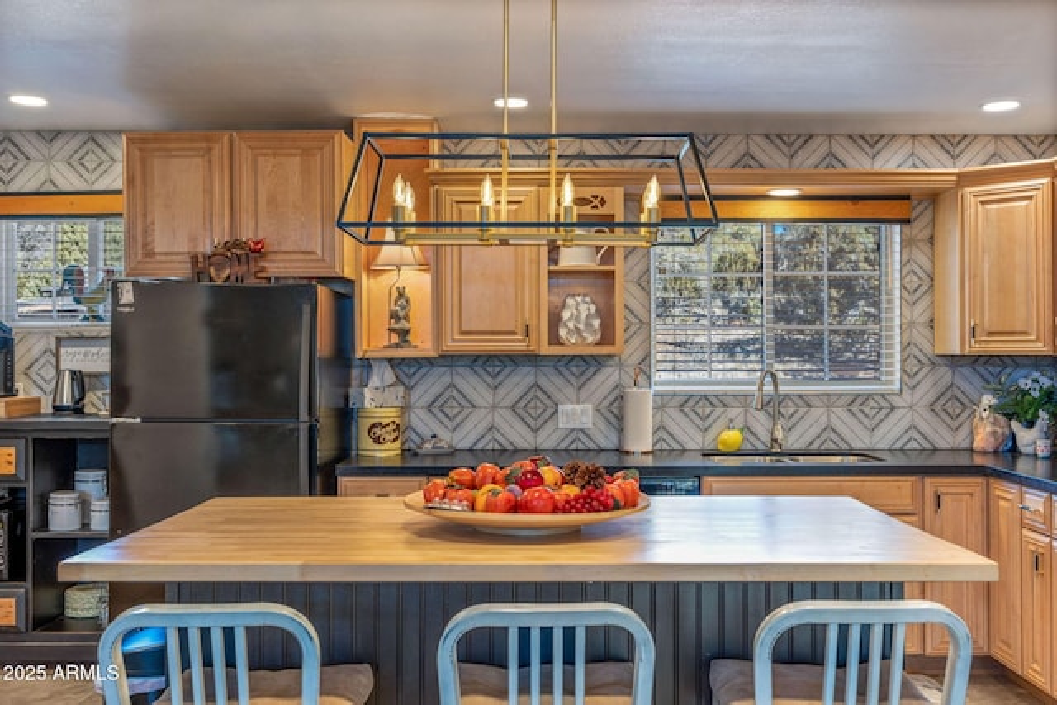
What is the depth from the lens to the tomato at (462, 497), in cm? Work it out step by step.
Edge pixels: (445, 494), (475, 501)
True size across the view ≈ 7.7 cm
Size in pixels = √((475 - 445)² + (501 - 494)²) = 31 px
Focal length ≈ 860 px
Depth = focal length × true size / size in pixels = 860 × 7.7 / 31 = 213.6 cm
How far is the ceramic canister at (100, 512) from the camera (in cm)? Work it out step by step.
Edge pixels: (99, 498), (99, 531)
True size across the view ≈ 15.2 cm
Size in pixels = 531 - 498 = 33 px
Depth = focal length × true size / size in pixels = 860 × 15.2 / 33 = 396.1 cm
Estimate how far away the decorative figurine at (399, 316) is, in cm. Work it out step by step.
Edge pixels: (399, 285), (399, 347)
True size across the view ≈ 30.4 cm
Size in pixels = 347 - 285 = 62 px
Depth = focal length × true size / size in pixels = 860 × 30.4 / 62 = 421.7 cm
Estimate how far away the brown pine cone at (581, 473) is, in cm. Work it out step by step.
Edge pixels: (562, 475), (606, 475)
True size across the view ≈ 11.5 cm
Size in pixels = 606 - 562 = 44 px
Depth = focal length × true size / size in pixels = 860 × 11.5 / 44 = 224.8 cm
